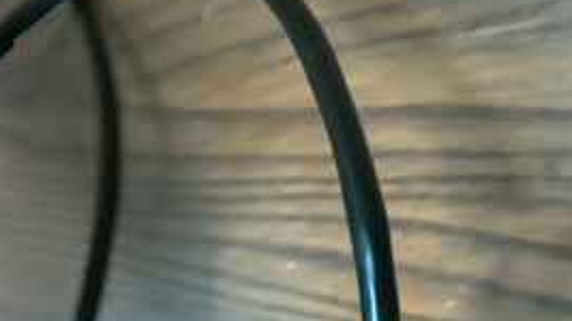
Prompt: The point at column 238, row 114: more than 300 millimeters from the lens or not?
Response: No

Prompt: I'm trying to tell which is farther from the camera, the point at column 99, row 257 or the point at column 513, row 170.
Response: The point at column 99, row 257

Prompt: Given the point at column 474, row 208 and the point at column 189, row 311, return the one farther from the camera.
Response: The point at column 189, row 311

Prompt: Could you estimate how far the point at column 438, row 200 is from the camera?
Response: Approx. 120 millimeters

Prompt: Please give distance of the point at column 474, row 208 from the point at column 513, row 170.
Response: Approx. 11 millimeters

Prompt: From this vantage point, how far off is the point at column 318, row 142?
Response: Approx. 137 millimeters

